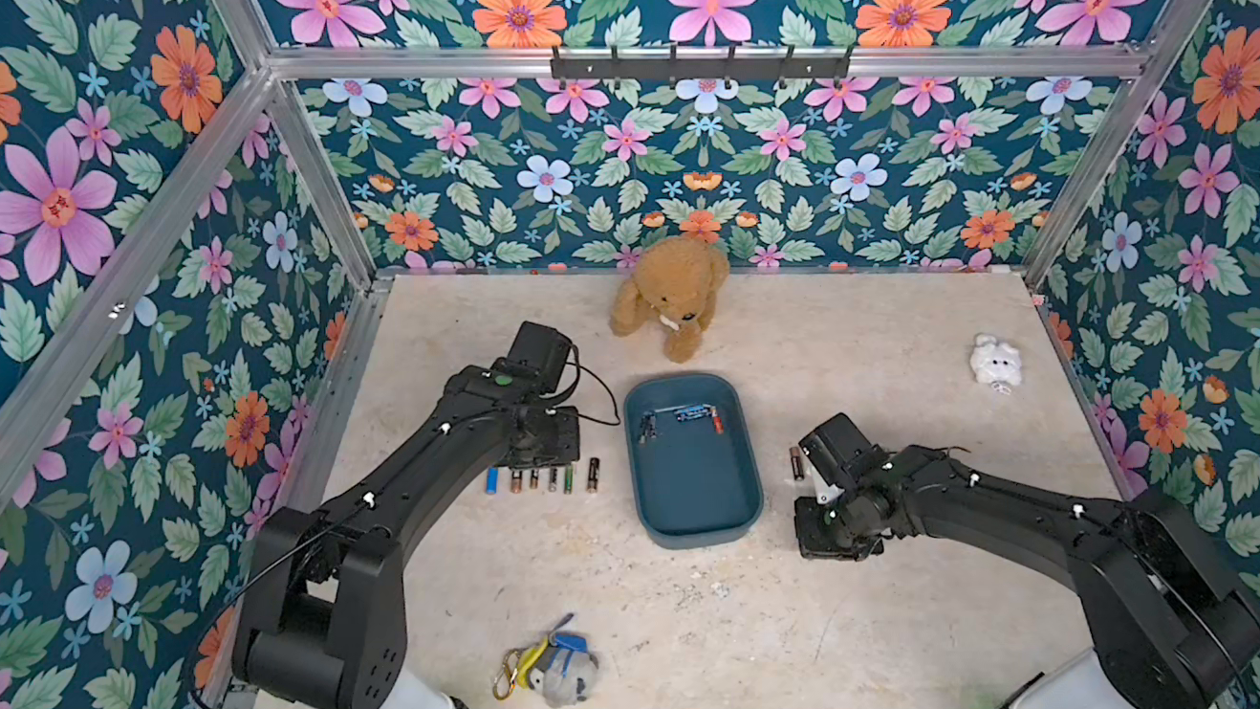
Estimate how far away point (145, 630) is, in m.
0.770
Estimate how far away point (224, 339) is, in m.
0.908
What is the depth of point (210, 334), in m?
0.883
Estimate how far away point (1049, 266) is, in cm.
122.7
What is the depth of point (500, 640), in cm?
85.0
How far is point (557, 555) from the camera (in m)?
0.914
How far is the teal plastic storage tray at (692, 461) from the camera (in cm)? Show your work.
Actual size ≈ 16.7 cm
Endpoints: (633, 469), (752, 453)
Apparent size = √((752 - 633)² + (469 - 453)²) = 120 px
Focal length ≈ 700 px
Distance from the camera = focal length · actual size / apparent size = 700 · 16.7 / 120 = 97.4 cm
